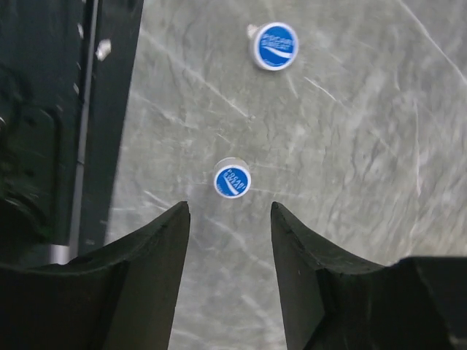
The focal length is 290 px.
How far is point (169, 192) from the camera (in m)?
0.237
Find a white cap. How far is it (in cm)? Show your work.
Position in the image: (232, 178)
Opposite edges: (232, 157), (232, 197)
Span in pixels = 197 − 157 = 40 px
True span ≈ 3.2 cm
Distance from the camera = focal length × true span / span in pixels = 290 × 3.2 / 40 = 23.2 cm
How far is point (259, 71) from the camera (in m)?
0.205
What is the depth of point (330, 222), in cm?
26.7
